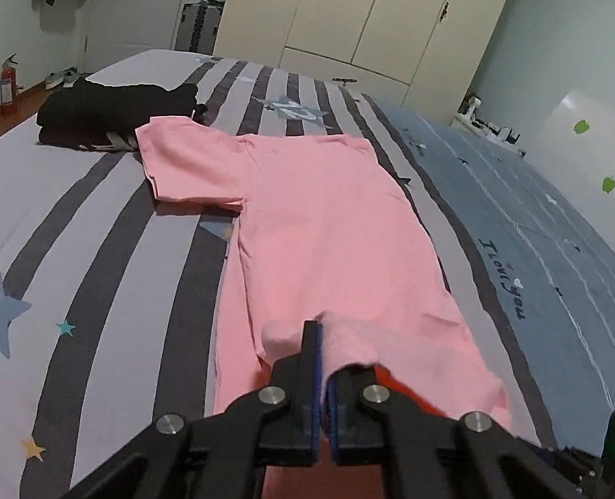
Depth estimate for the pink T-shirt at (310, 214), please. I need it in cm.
44.6 cm
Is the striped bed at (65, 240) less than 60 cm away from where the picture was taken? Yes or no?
Yes
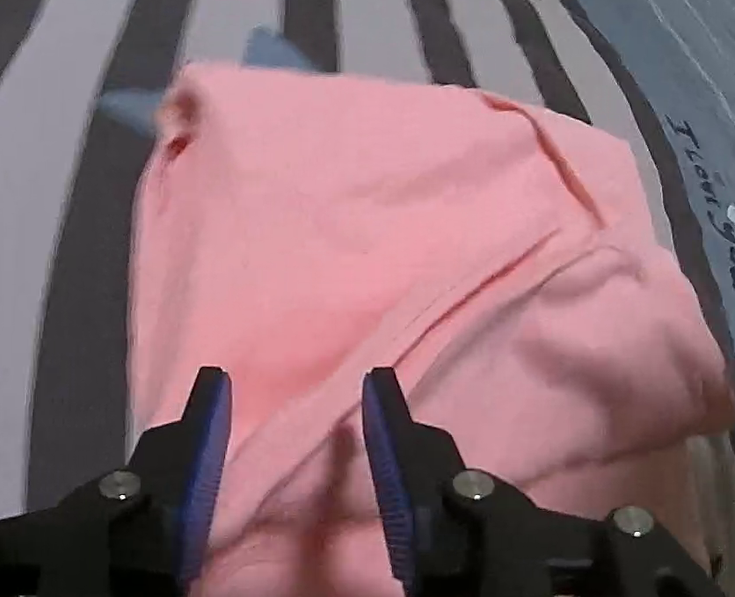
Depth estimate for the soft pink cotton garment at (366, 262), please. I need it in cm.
22.1 cm
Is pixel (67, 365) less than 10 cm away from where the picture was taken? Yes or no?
No
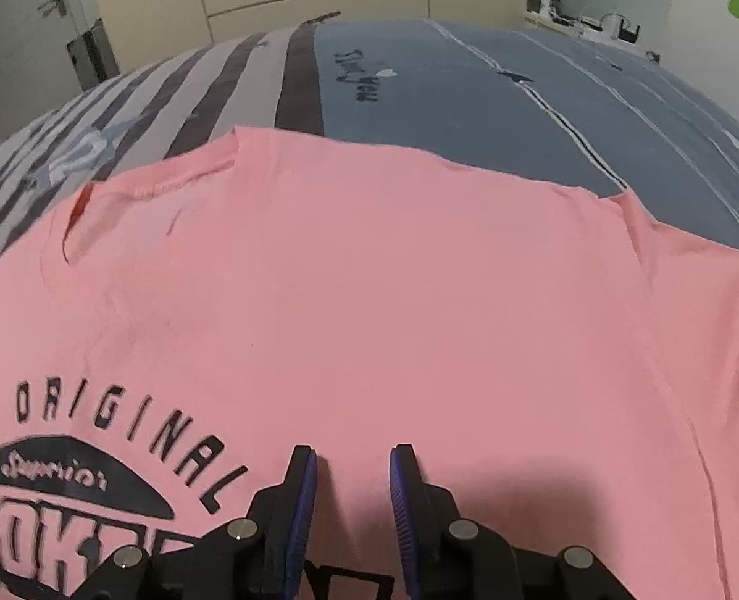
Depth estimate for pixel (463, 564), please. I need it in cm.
6.5 cm
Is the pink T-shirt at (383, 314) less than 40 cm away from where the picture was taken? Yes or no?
Yes
